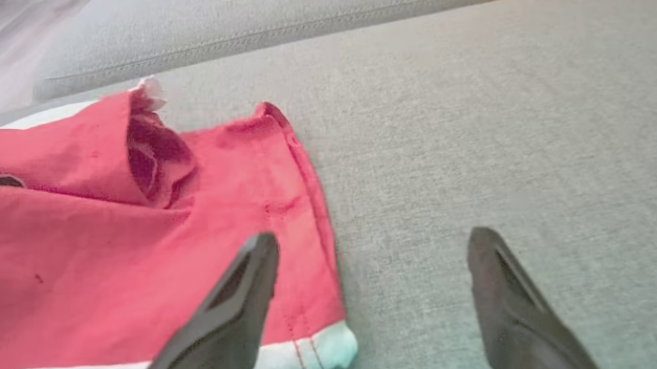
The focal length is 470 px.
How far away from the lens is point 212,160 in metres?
0.222

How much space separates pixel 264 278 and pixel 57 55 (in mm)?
579

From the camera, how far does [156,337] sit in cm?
14.7

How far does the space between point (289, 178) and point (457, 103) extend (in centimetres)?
9.9

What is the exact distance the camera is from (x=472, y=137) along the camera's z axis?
0.216 meters

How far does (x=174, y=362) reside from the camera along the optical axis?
7.5cm

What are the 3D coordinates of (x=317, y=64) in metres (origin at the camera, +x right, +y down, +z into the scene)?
(-0.006, -0.079, 0.315)

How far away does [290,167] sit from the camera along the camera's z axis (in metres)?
0.206

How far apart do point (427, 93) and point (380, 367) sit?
0.161 meters

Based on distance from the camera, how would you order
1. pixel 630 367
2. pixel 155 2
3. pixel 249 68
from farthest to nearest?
pixel 155 2, pixel 249 68, pixel 630 367

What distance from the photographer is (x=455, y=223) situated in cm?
17.6

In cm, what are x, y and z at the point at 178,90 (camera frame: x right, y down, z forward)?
(-9.8, -6.2, 32.2)

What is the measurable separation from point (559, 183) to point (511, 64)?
0.109 meters

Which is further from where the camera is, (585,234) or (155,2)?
(155,2)

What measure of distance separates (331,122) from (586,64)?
0.477 ft

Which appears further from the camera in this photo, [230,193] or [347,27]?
[347,27]

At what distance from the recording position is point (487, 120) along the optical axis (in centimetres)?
22.4

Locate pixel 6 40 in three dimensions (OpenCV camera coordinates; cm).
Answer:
(-129.4, -57.8, 200.2)

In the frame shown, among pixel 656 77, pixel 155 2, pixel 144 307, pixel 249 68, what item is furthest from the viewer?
pixel 155 2

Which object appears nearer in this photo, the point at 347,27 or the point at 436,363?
the point at 436,363

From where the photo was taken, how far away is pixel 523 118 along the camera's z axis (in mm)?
221

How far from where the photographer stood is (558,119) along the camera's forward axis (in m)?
0.215

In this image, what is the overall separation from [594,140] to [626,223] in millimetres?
51
